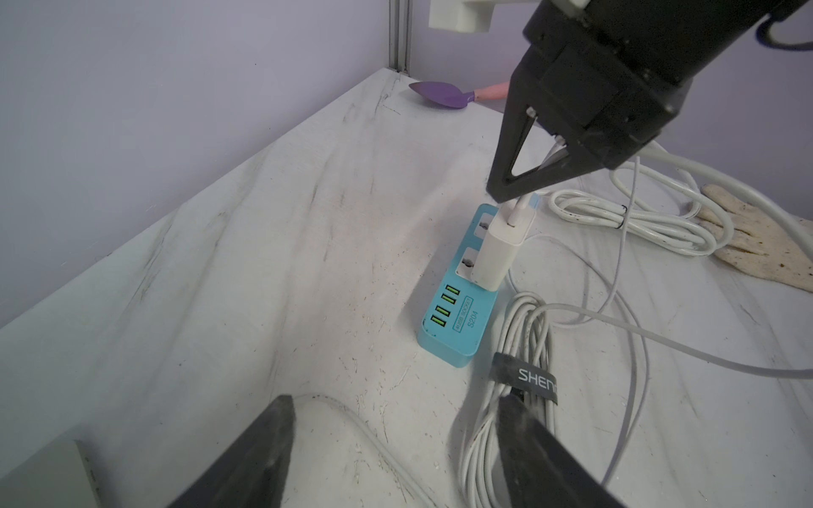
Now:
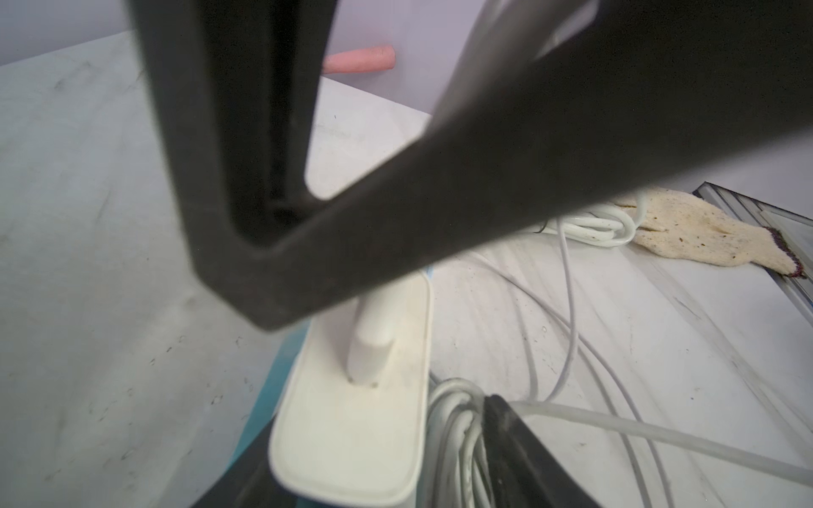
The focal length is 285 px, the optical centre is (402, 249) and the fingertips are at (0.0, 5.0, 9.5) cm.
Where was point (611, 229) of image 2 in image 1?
[688, 240]
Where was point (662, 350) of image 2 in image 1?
[698, 331]
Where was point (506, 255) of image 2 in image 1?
[588, 245]
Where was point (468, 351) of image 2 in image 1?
[543, 290]
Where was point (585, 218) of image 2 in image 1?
[663, 227]
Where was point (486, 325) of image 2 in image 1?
[559, 281]
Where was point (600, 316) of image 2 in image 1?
[653, 297]
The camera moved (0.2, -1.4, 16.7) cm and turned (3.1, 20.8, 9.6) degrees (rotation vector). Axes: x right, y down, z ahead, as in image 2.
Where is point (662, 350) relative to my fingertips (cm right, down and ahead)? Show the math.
Match in image 1: (698, 331)
Lens distortion: small
Corrected for the turn = (698, 331) rotated by (-3.1, -20.8, -9.6) degrees = (546, 294)
Parallax in x = 546 - 662 = -116 px
Pixels from centre = 546 - 402 = 144 px
Depth = (focal length × move right - pixels from centre × move ahead) / parallax = (285 × 0.2 - 144 × 16.7) / (-116) = (57 - 2404.8) / (-116) = -2347.8 / (-116) = 20.2 cm
Right of the camera ≈ 18.5 cm
Down from the camera ≈ 6.7 cm
From the fingertips = (right, down, depth) - fingertips = (18.5, 6.7, 20.2) - (0.0, 5.0, 9.5) = (18.5, 1.7, 10.7) cm
Between the fingers? no
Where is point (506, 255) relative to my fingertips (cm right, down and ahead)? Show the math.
Match in image 1: (588, 245)
Lens distortion: small
Corrected for the turn = (588, 245) rotated by (-3.1, -20.8, -9.6) degrees = (463, 241)
Parallax in x = 463 - 506 = -43 px
Pixels from centre = 463 - 402 = 61 px
Depth = (focal length × move right - pixels from centre × move ahead) / parallax = (285 × 0.2 - 61 × 16.7) / (-43) = (57 - 1018.7) / (-43) = -961.7 / (-43) = 22.4 cm
Right of the camera = (x - centre x) × depth / focal length = (506 - 402) × 22.4 / 285 = 8.2 cm
Down from the camera = (y - centre y) × depth / focal length = (255 - 249) × 22.4 / 285 = 0.5 cm
From the fingertips = (right, down, depth) - fingertips = (8.2, 0.5, 22.4) - (0.0, 5.0, 9.5) = (8.2, -4.5, 12.9) cm
Between the fingers? no
